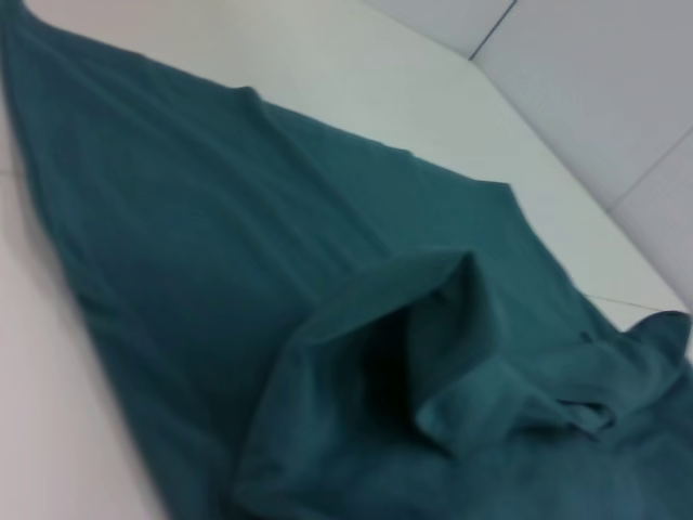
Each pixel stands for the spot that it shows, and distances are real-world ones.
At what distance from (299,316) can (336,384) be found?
5.1cm

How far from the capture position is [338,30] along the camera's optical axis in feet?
2.697

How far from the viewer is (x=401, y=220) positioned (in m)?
0.532

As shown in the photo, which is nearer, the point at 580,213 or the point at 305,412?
the point at 305,412

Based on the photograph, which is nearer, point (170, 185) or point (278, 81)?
point (170, 185)

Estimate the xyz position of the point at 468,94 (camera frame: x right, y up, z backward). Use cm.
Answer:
(19.0, 25.1, -97.6)

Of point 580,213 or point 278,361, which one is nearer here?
point 278,361

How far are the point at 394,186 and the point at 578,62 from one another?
23.51 inches

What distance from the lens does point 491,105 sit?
1.016 meters

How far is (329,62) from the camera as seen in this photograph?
2.352 feet

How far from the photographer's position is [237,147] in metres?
0.461

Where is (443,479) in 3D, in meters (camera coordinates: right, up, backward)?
(0.053, -0.109, -0.336)

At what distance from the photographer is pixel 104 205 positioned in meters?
0.341

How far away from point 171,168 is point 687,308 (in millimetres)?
731

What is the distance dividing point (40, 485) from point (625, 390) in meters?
0.420

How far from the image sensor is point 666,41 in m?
0.921

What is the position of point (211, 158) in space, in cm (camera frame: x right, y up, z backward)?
(-8.3, 6.9, -43.1)

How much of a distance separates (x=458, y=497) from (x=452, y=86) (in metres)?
0.734

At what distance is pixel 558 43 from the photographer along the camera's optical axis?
104.4cm

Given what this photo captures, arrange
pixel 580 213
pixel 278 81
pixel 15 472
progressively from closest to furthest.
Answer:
pixel 15 472 → pixel 278 81 → pixel 580 213

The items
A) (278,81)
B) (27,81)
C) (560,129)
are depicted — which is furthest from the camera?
(560,129)

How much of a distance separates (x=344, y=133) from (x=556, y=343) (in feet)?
0.838

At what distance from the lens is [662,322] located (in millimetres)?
581
